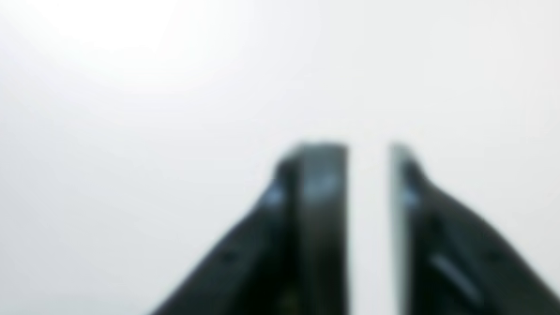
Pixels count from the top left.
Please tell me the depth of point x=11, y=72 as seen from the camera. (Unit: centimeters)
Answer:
roughly 18cm
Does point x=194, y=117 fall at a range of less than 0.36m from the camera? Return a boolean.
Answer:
true
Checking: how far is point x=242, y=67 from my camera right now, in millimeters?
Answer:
roughly 184mm
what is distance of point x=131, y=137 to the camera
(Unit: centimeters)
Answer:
roughly 18cm
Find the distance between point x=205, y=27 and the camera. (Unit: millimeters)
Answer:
roughly 188mm
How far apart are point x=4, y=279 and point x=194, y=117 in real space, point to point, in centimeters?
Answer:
roughly 8cm
